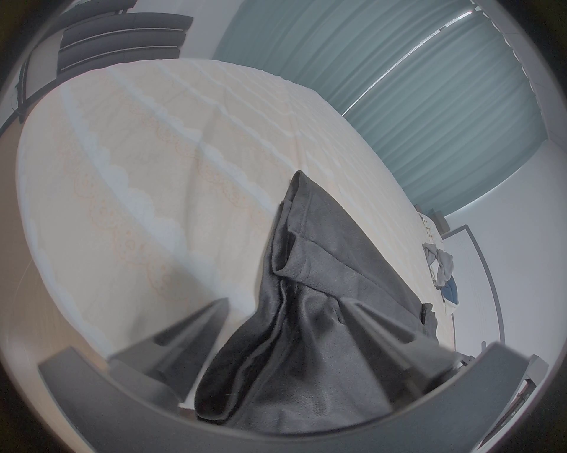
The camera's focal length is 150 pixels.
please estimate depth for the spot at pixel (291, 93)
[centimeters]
Approx. 42.0 cm.

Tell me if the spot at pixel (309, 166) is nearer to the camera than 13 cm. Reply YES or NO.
NO.

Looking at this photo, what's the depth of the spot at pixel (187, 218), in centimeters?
Approx. 8.6 cm.

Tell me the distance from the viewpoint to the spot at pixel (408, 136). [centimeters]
Approx. 105.0 cm.

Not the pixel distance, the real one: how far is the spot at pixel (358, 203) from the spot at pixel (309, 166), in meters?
Approx. 0.122 m.

